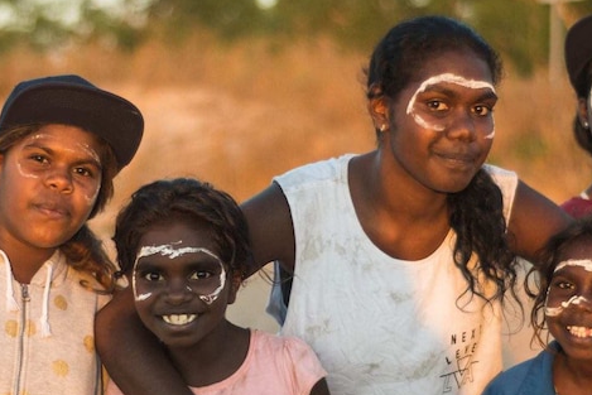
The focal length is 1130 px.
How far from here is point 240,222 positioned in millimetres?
2625

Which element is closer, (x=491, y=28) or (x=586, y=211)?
(x=586, y=211)

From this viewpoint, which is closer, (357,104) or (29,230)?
(29,230)

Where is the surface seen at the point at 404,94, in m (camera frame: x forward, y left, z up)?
(2.79, -0.27, 0.25)

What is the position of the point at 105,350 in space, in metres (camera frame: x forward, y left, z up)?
(2.53, 0.43, -0.34)

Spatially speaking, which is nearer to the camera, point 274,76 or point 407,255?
point 407,255

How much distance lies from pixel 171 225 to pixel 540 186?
30.1ft

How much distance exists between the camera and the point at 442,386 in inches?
105

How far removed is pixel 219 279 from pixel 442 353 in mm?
573

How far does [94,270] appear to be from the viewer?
8.80 feet

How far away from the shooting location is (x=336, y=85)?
607 inches

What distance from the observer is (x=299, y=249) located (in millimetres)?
2738

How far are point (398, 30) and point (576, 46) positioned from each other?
29.3 inches

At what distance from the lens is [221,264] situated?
254cm

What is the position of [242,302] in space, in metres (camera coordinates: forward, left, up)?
(6.26, 0.29, -0.58)

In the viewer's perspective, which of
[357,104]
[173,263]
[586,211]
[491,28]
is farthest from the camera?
[491,28]

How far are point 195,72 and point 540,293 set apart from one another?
1543 cm

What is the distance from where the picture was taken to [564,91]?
1372 centimetres

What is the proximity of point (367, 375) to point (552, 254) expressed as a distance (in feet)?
1.73

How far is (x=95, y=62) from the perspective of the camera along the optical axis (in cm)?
1869

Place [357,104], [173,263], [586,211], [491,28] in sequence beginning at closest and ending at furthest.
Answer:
[173,263], [586,211], [357,104], [491,28]

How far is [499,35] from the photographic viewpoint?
24.8 m

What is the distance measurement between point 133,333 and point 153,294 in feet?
0.35
